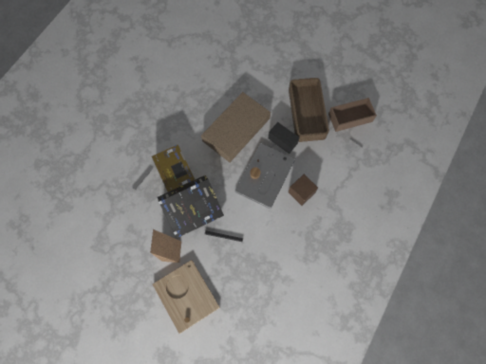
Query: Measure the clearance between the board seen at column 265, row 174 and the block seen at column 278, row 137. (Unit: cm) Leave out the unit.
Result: 0.8
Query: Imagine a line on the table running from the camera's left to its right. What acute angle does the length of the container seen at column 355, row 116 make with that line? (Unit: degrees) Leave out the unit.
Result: 16
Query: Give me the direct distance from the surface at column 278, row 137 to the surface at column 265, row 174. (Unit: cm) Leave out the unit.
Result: 8.5
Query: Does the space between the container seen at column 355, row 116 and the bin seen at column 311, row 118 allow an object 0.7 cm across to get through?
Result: Yes.
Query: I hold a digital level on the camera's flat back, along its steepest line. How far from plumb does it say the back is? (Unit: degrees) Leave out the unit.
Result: 71
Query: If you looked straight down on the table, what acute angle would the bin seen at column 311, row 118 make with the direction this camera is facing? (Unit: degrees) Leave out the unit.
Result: 5
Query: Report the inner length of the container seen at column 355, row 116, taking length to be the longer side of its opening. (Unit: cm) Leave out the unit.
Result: 8.5
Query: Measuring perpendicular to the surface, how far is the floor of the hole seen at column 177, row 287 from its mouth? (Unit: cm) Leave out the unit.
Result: 0.6
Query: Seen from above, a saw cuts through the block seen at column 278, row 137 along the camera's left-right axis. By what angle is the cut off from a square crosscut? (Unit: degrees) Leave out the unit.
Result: 50
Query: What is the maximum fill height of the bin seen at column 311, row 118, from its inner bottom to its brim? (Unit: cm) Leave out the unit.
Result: 2.7
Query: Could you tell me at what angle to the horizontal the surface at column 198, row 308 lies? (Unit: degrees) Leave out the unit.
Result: 0
